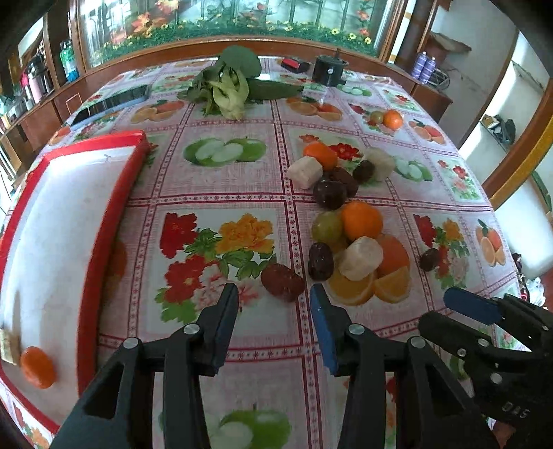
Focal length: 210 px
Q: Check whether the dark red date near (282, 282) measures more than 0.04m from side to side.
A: nope
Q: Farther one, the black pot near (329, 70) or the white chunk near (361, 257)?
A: black pot
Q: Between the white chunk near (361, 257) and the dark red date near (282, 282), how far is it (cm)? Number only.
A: 5.5
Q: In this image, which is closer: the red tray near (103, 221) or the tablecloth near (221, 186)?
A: red tray
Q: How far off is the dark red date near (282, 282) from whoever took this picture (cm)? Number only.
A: 13.2
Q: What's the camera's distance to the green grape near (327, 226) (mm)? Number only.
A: 151
